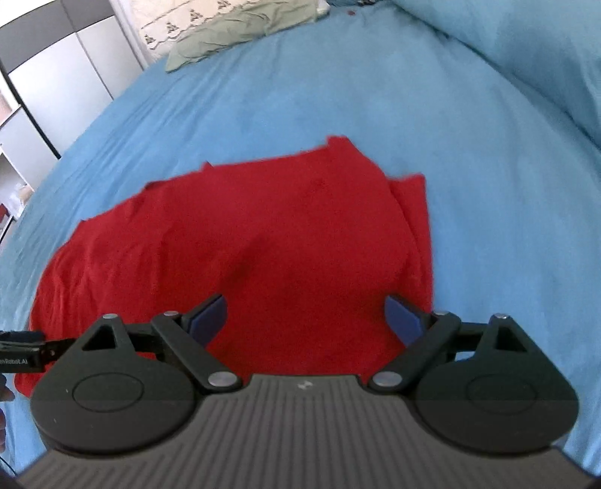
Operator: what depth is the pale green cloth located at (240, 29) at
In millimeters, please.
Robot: around 723 mm
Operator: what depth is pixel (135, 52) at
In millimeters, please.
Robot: around 1150 mm
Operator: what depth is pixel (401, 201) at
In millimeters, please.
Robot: around 174 mm
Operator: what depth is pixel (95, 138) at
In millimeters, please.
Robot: around 620 mm
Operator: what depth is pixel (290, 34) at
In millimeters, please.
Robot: around 619 mm
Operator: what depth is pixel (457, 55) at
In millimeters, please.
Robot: around 275 mm
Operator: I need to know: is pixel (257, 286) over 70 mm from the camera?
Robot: yes
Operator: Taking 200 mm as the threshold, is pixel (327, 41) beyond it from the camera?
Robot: yes
